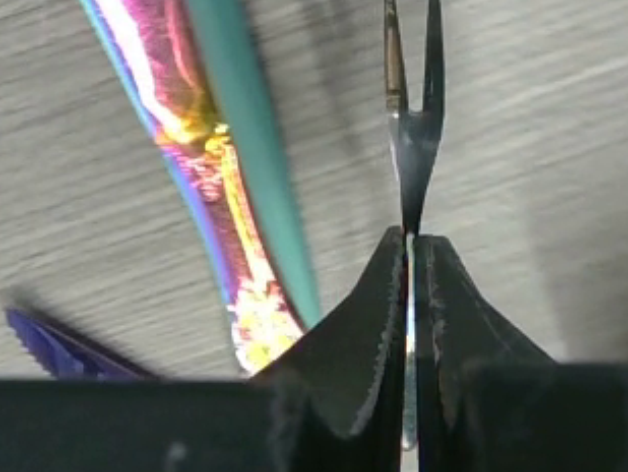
Query: please estimate depth for the point at 624,192
(in m) Return JSON.
Result: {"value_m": 0.177}
Query: Find the distance between the point at 299,190 and the point at 143,326. (in m) Return JSON.
Result: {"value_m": 0.052}
Query: How much is the distance from the point at 316,106 to the point at 393,377? (in m) Return JSON.
Result: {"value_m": 0.082}
Query: Along the viewing direction, how far away is the point at 299,190? (in m) Return JSON.
Result: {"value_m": 0.171}
